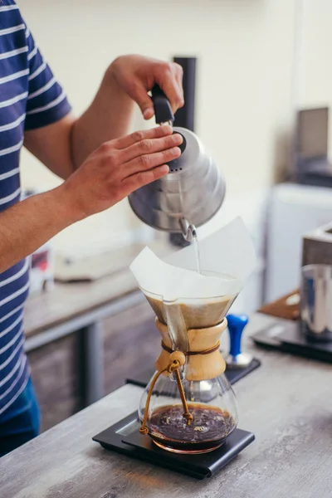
<question>Quick one: depth of the white paper filter, in metres?</question>
<answer>~1.52 m</answer>
<question>Quick one: depth of the black scale platform seen at (x=169, y=460), in metres?</question>
<answer>~1.38 m</answer>
<question>Quick one: depth of the glass carafe, in metres?</question>
<answer>~1.40 m</answer>
<question>Quick one: depth of point (x=7, y=396), in metres?</question>
<answer>~1.65 m</answer>
